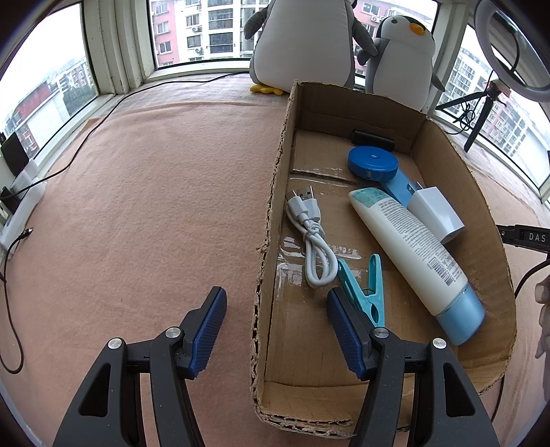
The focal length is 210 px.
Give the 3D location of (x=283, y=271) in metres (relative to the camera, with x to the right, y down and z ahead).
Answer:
(0.005, 0.024, 0.136)

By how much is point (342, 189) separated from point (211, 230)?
0.115 meters

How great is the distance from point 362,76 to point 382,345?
49.6 cm

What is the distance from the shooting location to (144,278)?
131mm

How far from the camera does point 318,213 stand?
145 mm

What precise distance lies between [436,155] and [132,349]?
0.966ft

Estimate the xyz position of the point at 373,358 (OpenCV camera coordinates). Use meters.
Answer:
(0.038, 0.048, 0.065)

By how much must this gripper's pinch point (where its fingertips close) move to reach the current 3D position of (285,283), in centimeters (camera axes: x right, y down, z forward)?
(0.7, -0.3, 0.1)

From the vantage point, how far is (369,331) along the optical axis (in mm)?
78

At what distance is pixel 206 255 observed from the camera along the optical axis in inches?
5.67

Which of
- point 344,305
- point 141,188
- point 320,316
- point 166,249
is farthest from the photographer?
point 141,188

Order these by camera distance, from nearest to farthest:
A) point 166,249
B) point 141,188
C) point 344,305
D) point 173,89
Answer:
point 344,305 → point 166,249 → point 141,188 → point 173,89

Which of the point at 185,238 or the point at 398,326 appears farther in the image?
the point at 185,238

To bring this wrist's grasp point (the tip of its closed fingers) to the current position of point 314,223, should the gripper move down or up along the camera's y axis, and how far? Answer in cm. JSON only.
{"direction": "up", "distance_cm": 4.2}

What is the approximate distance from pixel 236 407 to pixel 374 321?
0.098 metres

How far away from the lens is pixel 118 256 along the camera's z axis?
0.137 metres

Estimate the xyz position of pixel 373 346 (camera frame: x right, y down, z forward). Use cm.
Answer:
(4.0, 4.6, 7.1)

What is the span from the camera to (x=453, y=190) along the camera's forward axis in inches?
5.88

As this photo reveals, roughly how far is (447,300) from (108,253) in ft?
0.828

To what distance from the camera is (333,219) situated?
0.160 meters

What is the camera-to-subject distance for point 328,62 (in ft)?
0.789

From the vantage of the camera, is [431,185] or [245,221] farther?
[431,185]

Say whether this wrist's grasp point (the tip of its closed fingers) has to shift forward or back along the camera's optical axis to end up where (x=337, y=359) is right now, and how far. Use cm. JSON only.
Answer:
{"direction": "back", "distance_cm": 2.3}

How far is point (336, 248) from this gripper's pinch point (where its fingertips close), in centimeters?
5.2

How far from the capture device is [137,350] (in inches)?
2.54

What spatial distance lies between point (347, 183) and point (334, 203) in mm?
29

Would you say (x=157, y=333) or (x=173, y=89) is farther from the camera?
(x=173, y=89)
